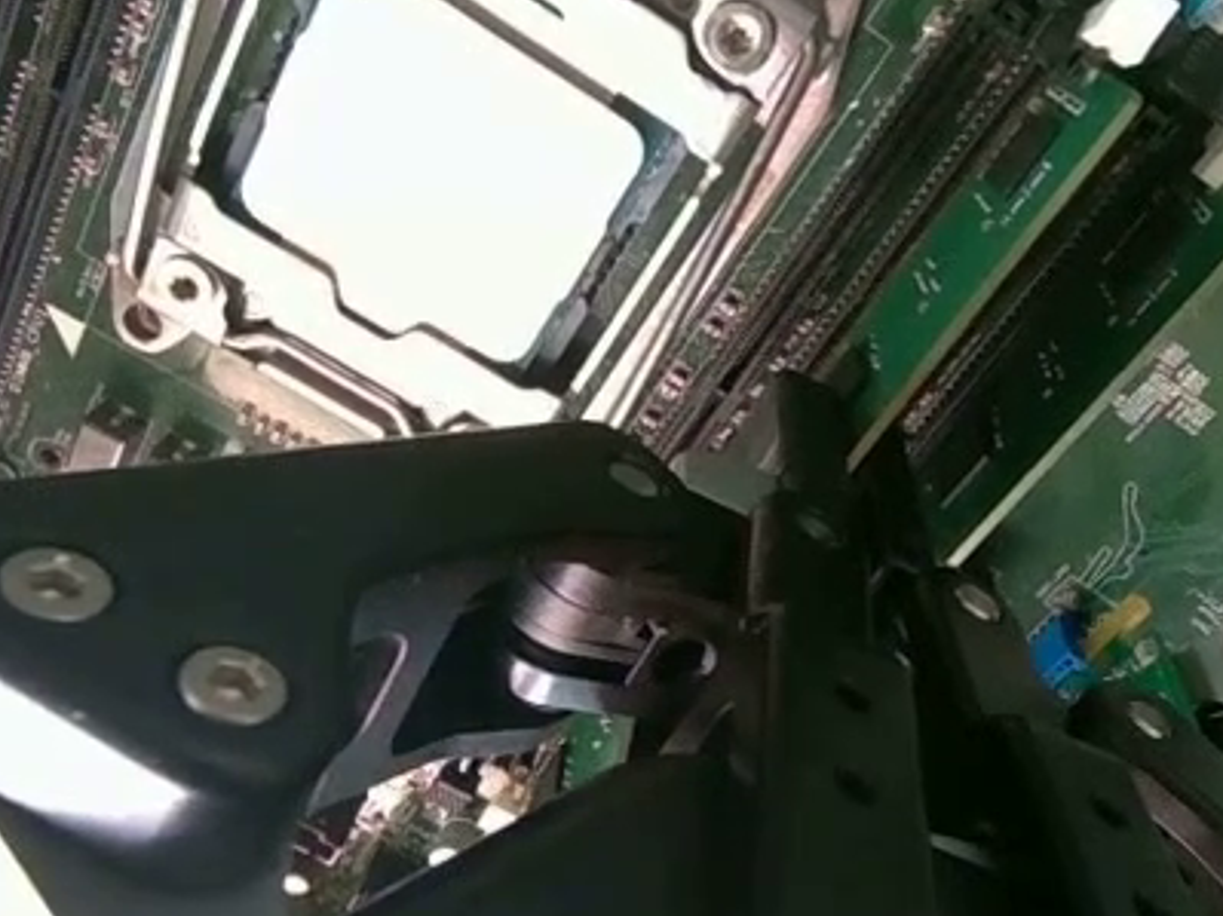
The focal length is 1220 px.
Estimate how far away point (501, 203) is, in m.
0.157
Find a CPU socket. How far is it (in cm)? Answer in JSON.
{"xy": [479, 117], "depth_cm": 15.2}
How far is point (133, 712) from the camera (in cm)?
7.0
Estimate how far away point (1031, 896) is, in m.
0.089
